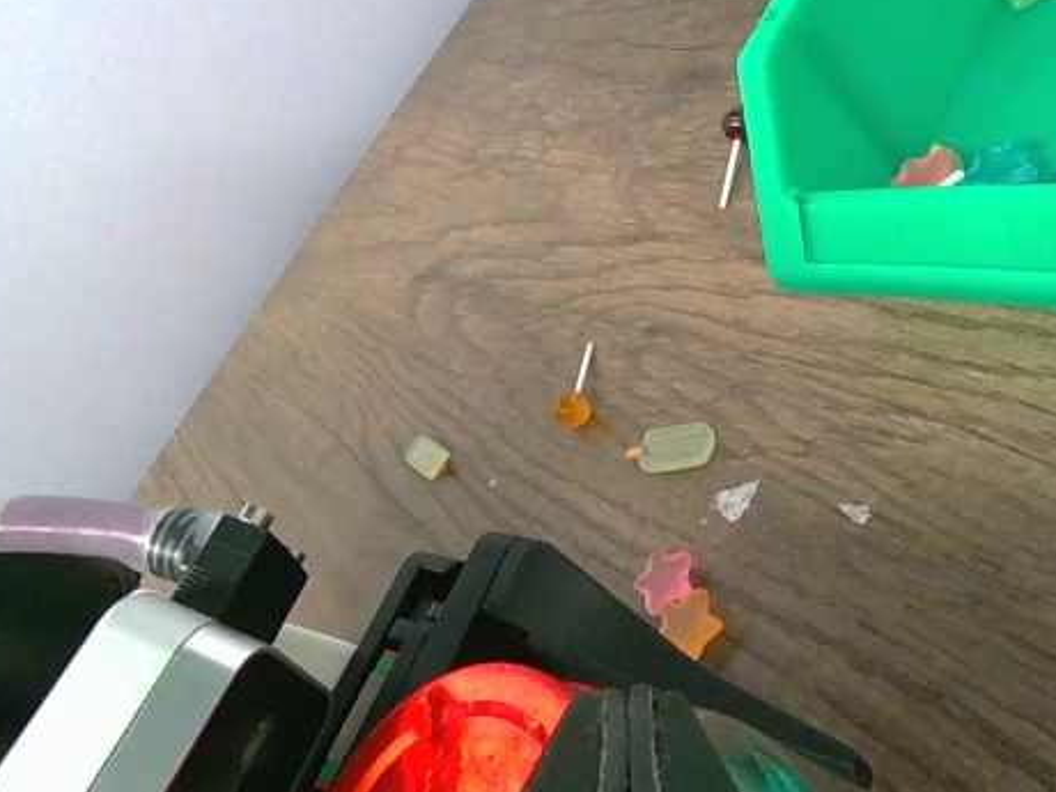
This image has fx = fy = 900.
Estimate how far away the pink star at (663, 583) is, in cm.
29.0
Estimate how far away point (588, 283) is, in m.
0.392
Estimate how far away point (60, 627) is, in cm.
18.7
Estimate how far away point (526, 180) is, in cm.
47.8
